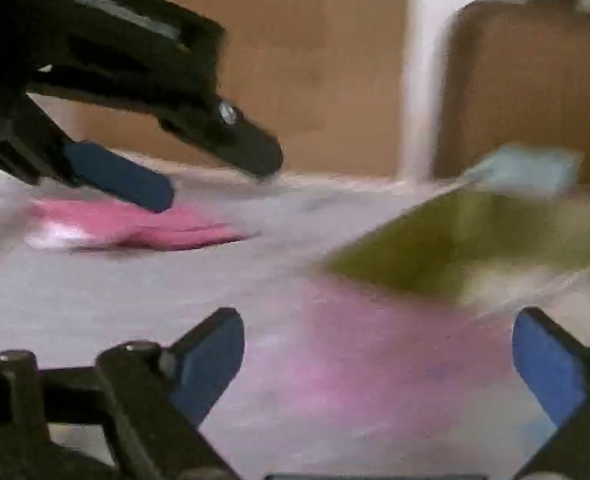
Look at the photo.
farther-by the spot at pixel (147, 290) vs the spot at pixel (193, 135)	23.8 cm
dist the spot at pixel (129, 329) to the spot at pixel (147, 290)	6.8 cm
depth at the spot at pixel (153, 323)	34.7 cm
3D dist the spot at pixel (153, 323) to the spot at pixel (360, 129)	31.2 cm
